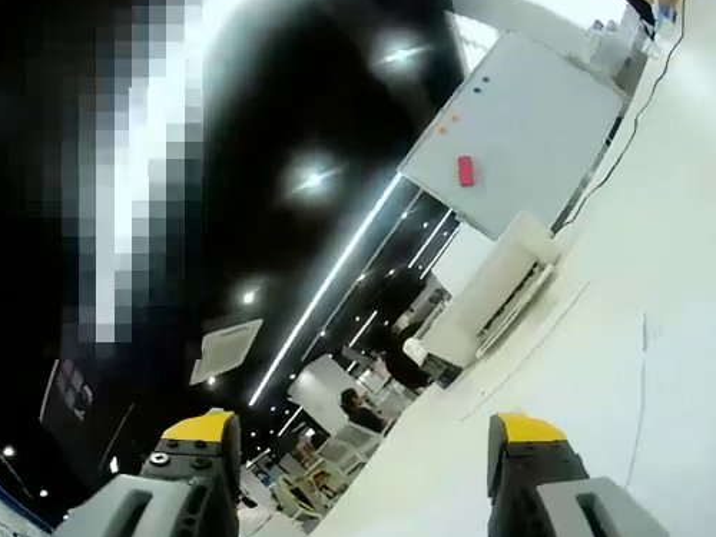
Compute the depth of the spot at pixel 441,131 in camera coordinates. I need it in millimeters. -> 1034
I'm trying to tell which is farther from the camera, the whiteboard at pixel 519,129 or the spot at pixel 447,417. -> whiteboard at pixel 519,129
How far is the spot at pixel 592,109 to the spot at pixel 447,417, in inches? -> 48
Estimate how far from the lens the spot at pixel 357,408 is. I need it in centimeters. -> 278
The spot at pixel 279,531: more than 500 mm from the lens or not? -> yes
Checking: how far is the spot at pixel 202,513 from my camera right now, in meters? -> 0.05
